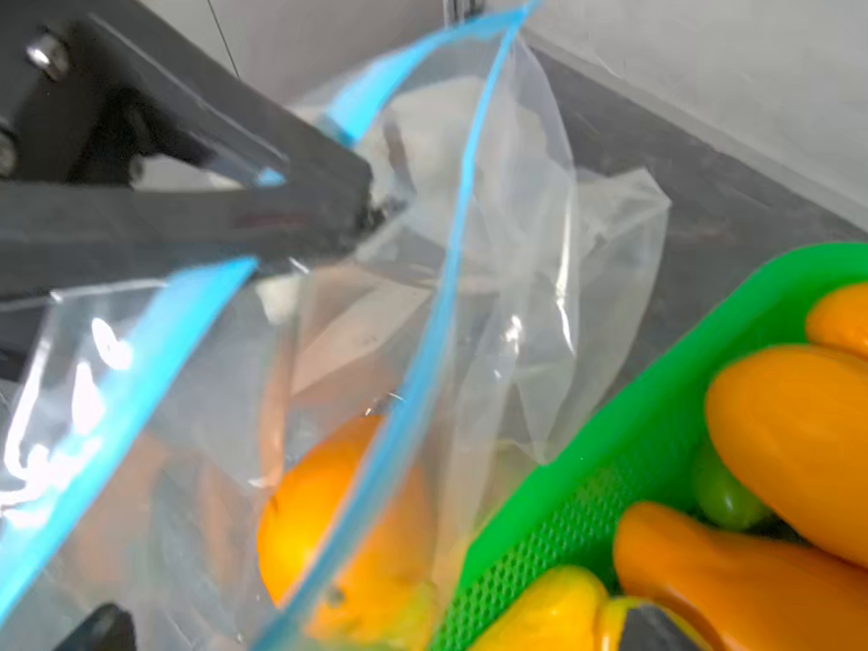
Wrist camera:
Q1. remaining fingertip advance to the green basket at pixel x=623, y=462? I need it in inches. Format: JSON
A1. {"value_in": 6.5}

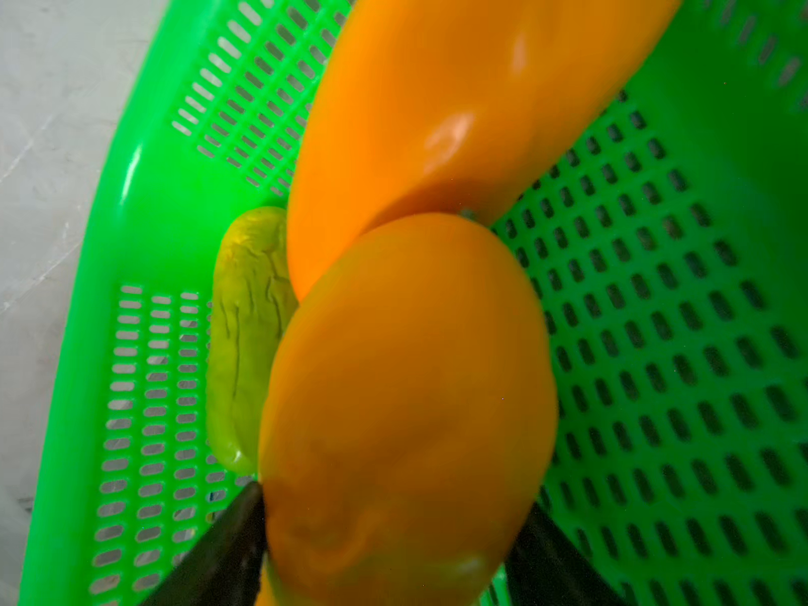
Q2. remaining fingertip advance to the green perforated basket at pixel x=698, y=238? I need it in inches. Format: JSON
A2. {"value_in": 1.2}

